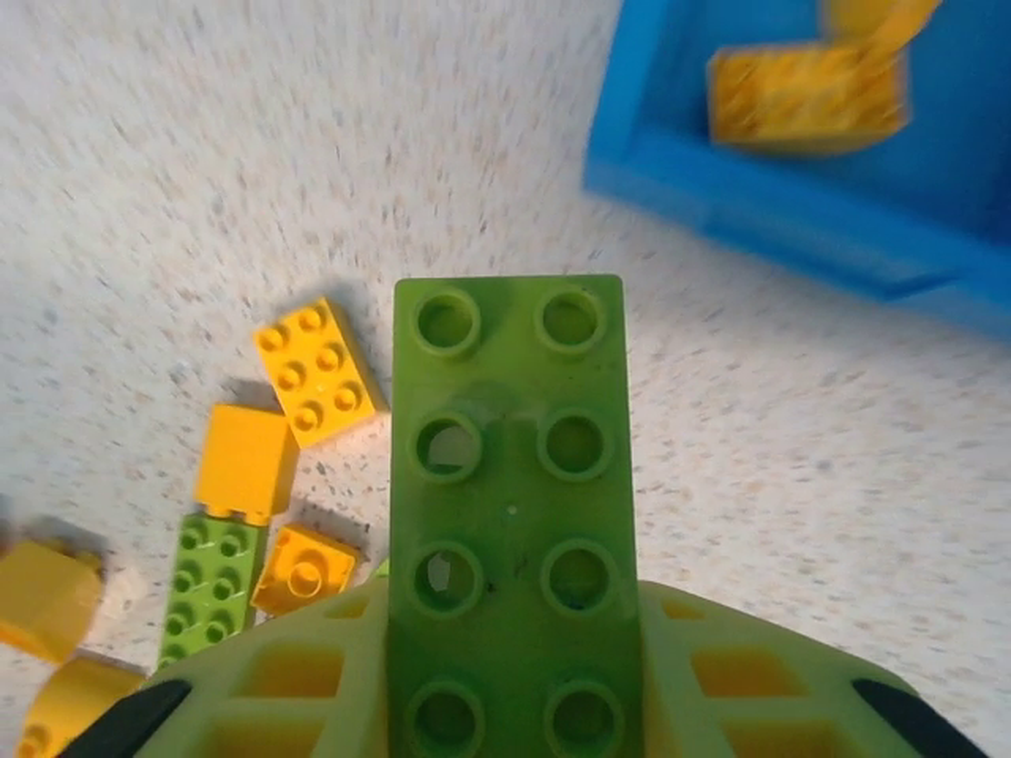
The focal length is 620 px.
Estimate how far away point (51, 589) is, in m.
0.23
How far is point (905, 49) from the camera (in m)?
0.23
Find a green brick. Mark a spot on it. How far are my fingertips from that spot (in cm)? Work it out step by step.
Where the fingertips would meet: at (517, 614), depth ≈ 9.3 cm
Green brick: at (514, 592), depth ≈ 7.8 cm
Ahead = object depth - fingertip depth = 7.8 - 9.3 = -1.5 cm
Right of the fingertips ≈ -0.1 cm
Down from the fingertips ≈ -0.8 cm
Straight-line distance = √(ahead² + right² + down²) = √((-1.5)² + (-0.1)² + (-0.8)²) = 1.7 cm
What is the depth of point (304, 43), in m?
0.26
